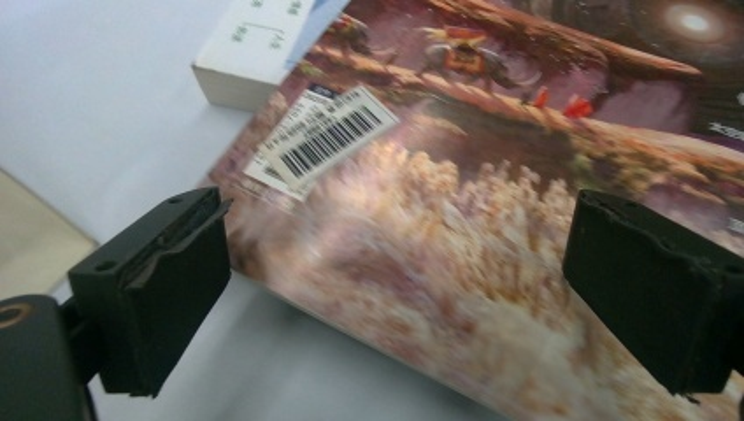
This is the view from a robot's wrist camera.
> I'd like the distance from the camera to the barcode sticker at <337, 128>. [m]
0.116
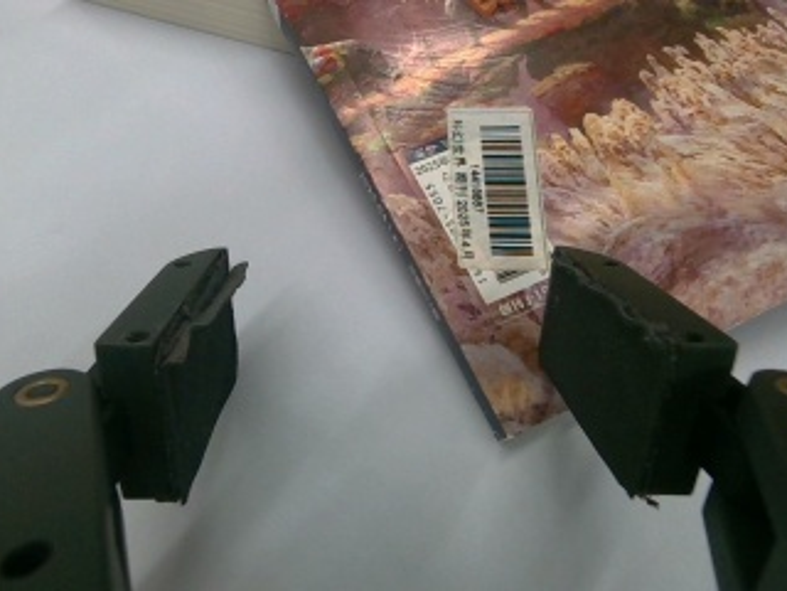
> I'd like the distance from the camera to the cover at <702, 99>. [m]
0.114
